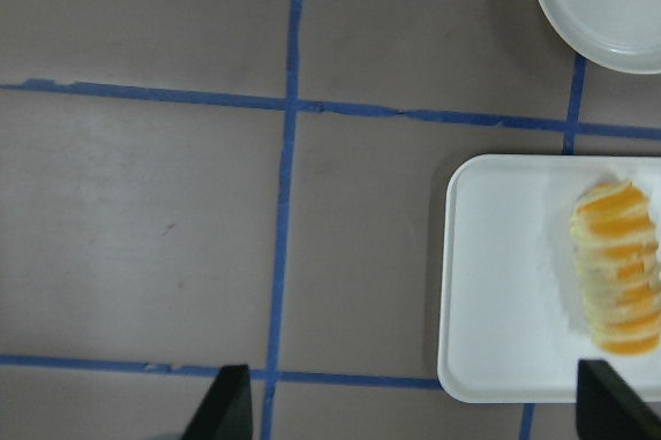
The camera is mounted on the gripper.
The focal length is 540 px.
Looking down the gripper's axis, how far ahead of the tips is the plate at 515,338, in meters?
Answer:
0.310 m
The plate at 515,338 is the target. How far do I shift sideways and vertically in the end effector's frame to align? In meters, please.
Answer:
0.117 m right, 0.120 m down
